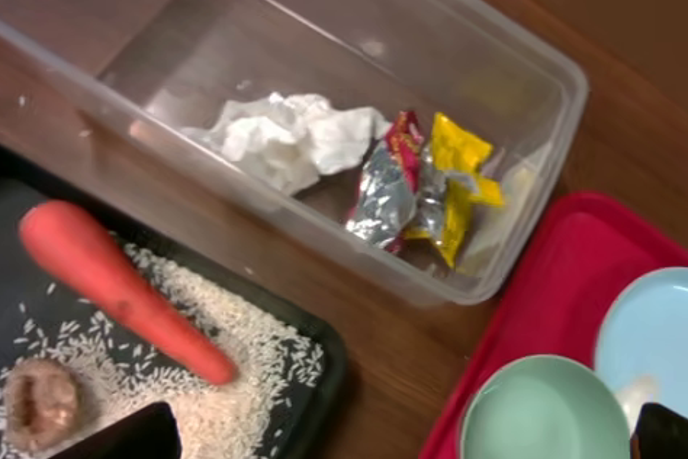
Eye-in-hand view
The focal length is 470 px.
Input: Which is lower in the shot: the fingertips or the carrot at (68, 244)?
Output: the fingertips
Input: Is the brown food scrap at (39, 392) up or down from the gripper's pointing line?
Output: down
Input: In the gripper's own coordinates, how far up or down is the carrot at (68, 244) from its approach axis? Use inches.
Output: down: 1.5
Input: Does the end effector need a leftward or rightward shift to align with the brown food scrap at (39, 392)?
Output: left
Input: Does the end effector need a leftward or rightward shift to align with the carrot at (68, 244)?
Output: left
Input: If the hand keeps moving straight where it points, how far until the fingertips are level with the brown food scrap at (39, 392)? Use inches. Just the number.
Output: 5.0
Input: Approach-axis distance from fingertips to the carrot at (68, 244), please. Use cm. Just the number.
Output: 17.3
